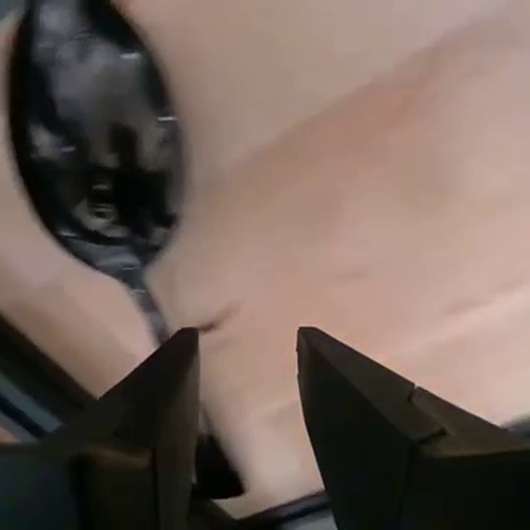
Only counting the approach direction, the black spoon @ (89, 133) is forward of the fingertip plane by 1.3 in.
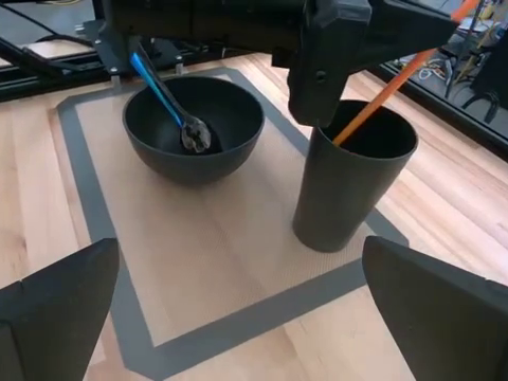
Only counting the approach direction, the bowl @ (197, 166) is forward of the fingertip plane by 8.5 in.
